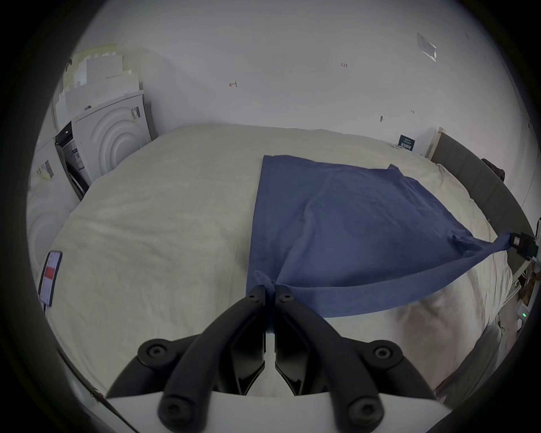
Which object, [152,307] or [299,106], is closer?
[152,307]

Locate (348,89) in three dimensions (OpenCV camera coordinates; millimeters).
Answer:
(472, -779, 691)

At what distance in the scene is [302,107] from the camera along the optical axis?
81.3 cm

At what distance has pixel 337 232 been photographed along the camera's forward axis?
0.261 metres

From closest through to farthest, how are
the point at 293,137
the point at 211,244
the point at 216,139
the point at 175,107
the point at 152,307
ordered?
1. the point at 152,307
2. the point at 211,244
3. the point at 216,139
4. the point at 293,137
5. the point at 175,107

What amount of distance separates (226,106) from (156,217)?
870mm

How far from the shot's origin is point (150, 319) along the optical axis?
0.153 metres

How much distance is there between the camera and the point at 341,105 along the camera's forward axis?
0.773 m

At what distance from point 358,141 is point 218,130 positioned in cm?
77.1

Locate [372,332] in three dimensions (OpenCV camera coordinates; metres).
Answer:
(0.143, 0.162, 0.155)

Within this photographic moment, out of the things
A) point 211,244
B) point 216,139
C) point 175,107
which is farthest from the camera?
point 175,107

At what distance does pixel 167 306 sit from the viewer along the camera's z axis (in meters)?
0.172

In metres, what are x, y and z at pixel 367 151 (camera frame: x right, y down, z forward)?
(0.465, -0.319, 0.642)

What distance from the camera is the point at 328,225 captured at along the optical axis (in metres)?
0.270

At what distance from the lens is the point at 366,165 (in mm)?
510

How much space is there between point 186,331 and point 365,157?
0.770 meters

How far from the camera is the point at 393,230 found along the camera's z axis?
265 millimetres

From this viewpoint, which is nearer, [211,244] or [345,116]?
[211,244]

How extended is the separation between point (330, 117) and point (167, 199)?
0.996 metres

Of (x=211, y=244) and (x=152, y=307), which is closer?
(x=152, y=307)

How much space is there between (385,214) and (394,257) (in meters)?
0.111

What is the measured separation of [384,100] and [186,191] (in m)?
1.237

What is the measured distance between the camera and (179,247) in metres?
0.243
